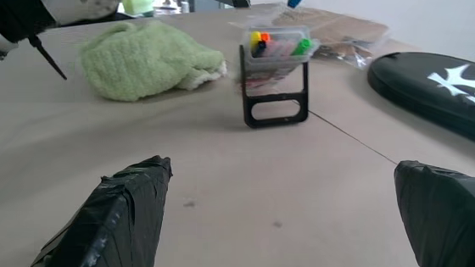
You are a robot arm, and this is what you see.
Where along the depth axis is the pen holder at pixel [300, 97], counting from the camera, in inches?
about 14.2 in
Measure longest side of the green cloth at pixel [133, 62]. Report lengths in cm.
about 15.0 cm
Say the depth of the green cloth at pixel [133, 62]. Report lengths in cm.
about 38.5 cm
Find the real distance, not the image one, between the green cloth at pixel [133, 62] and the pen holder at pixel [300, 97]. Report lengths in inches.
about 7.7 in
